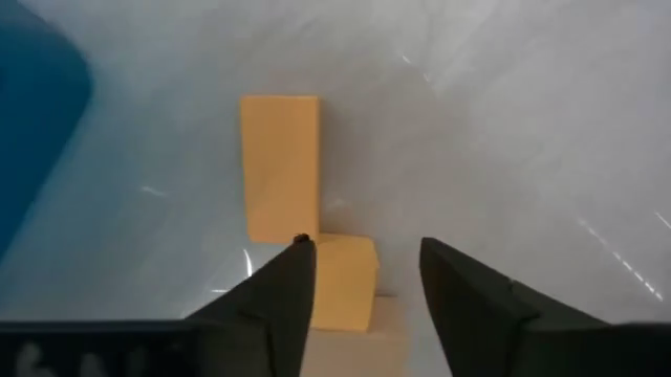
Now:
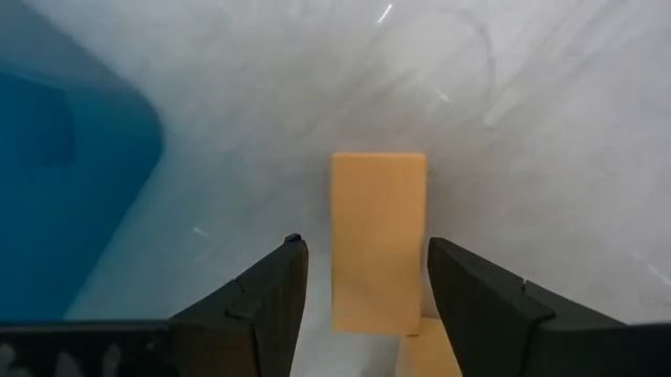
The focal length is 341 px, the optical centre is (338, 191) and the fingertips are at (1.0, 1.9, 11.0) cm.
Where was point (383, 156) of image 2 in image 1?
[284, 98]
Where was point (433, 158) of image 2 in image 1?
[332, 102]
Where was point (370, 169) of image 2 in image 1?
[271, 109]
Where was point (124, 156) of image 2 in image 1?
[53, 102]
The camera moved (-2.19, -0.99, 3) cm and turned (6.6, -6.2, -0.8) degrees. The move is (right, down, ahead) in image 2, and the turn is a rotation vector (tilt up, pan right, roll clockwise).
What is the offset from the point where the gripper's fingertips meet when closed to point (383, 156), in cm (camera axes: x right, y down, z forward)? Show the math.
In image 1: (284, 98)
Lens distortion: small
With the camera's turn undone = (284, 98) rotated by (-6.6, 6.2, 0.8) degrees = (323, 139)
Parallax in x = 323 - 383 = -60 px
Pixels from centre = 323 - 338 = -15 px
Depth = (focal length * move right - pixels from centre * move ahead) / parallax = (341 * (-2.19) - (-15) * 3) / (-60) = (-746.79 - (-45)) / (-60) = -701.79 / (-60) = 11.7 cm
Right of the camera = (x - centre x) * depth / focal length = (383 - 338) * 11.7 / 341 = 1.5 cm
Down from the camera = (y - centre y) * depth / focal length = (156 - 191) * 11.7 / 341 = -1.2 cm
Offset = (right, down, depth) - fingertips = (1.5, -1.2, 11.7) - (1.0, 1.9, 11.0) = (0.5, -3.1, 0.7) cm
If I closed now, would that point be between the fingertips? no
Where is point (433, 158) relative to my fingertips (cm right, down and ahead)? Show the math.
In image 1: (332, 102)
Lens distortion: small
With the camera's turn undone = (332, 102) rotated by (-6.6, 6.2, 0.8) degrees = (370, 143)
Parallax in x = 370 - 433 = -63 px
Pixels from centre = 370 - 338 = 32 px
Depth = (focal length * move right - pixels from centre * move ahead) / parallax = (341 * (-2.19) - 32 * 3) / (-63) = (-746.79 - 96) / (-63) = -842.79 / (-63) = 13.4 cm
Right of the camera = (x - centre x) * depth / focal length = (433 - 338) * 13.4 / 341 = 3.7 cm
Down from the camera = (y - centre y) * depth / focal length = (158 - 191) * 13.4 / 341 = -1.3 cm
Offset = (right, down, depth) - fingertips = (3.7, -1.3, 13.4) - (1.0, 1.9, 11.0) = (2.7, -3.2, 2.4) cm
If I closed now, would that point be between the fingertips? no
